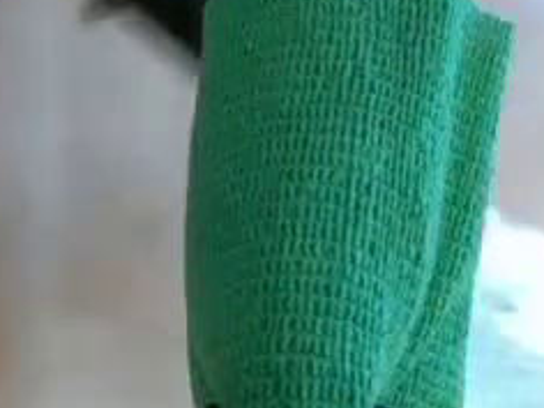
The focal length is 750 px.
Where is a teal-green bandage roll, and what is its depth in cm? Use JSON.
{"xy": [356, 49], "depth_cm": 10.0}
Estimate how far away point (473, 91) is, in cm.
11.3
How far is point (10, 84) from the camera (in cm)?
30.3
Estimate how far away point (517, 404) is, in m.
0.295
